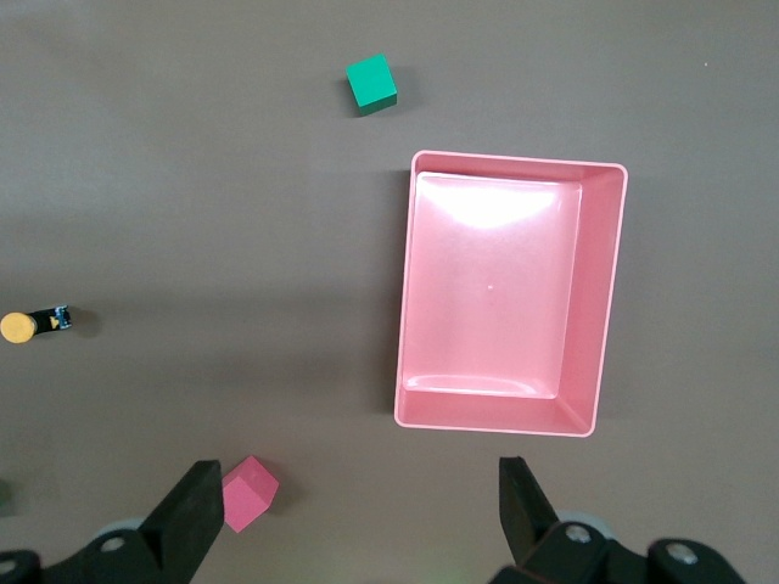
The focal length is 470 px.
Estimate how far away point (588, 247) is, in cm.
59.9
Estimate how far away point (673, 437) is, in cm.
67.1
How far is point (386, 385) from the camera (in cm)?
66.5
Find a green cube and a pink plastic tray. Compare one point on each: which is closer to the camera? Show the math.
Green cube: at (369, 76), depth ≈ 55.9 cm
Pink plastic tray: at (513, 242), depth ≈ 63.3 cm
Comparison: 55.9 < 63.3
Answer: green cube
